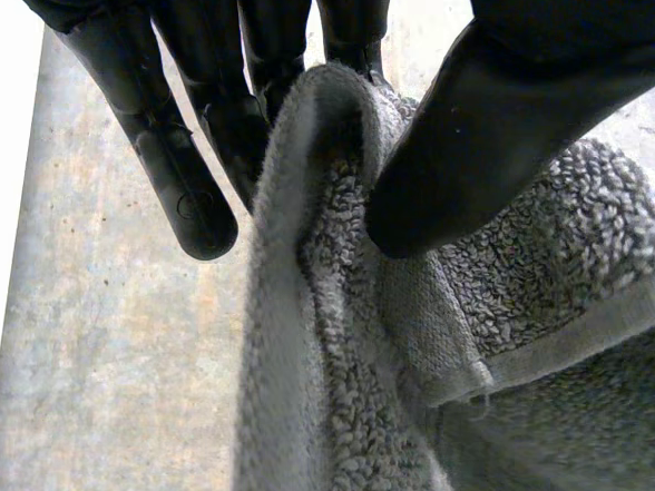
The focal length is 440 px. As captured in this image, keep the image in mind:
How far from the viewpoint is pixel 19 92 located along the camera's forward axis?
24.80 inches

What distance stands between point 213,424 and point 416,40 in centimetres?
67.5

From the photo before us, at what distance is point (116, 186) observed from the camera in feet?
2.13

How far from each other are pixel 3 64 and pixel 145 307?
0.38 meters

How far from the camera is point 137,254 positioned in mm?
640

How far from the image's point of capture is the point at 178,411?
0.62 meters

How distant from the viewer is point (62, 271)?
61.9 cm

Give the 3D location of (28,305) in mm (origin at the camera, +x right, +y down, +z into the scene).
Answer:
(-411, 83, 604)

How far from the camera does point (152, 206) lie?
65.2 centimetres

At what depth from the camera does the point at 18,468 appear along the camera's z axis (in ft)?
1.87

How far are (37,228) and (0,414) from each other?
251mm

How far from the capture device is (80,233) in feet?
2.07

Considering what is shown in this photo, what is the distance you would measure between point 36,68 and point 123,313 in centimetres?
39.3

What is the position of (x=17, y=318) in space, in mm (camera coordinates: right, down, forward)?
(-422, 100, 599)

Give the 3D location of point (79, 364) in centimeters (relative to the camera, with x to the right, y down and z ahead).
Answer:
(-34.1, 16.4, 60.4)

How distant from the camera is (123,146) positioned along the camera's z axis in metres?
0.66

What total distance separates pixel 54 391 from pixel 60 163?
0.32 metres

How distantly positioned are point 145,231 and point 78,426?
281mm
